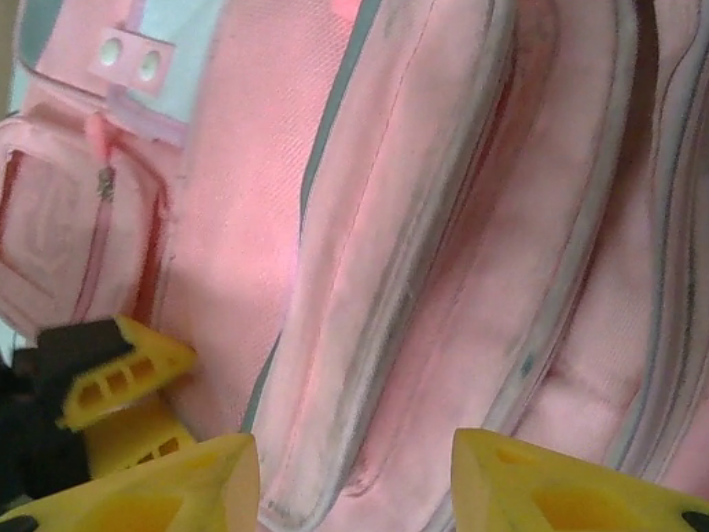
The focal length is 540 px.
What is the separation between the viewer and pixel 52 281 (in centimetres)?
29.6

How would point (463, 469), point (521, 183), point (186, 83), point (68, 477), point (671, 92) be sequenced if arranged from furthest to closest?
point (186, 83) → point (68, 477) → point (521, 183) → point (671, 92) → point (463, 469)

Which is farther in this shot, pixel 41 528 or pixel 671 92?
pixel 671 92

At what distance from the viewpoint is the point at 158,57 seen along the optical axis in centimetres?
25.0

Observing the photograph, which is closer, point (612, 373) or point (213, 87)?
point (612, 373)

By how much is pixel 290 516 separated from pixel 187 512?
5.10 inches

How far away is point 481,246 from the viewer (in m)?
0.16

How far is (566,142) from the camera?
0.481 feet

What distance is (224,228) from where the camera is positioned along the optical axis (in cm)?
21.8

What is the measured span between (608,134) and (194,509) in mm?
130

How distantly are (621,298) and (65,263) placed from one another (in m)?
0.27

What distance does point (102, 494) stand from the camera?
70mm

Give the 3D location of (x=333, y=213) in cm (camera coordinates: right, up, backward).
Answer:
(-0.7, 1.6, -16.6)

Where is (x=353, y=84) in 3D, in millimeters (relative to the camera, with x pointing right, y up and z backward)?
(0, 55, -165)

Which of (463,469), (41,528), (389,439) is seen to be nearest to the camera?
(41,528)

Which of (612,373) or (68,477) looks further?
(68,477)

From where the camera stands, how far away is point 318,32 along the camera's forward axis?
186 mm

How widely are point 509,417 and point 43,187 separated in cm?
28.4

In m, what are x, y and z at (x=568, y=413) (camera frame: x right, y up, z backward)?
(0.059, -0.041, -0.152)

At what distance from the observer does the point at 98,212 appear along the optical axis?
27.6 cm

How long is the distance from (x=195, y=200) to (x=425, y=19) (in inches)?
4.93

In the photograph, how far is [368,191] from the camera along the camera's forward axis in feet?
0.51

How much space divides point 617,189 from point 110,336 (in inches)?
7.84
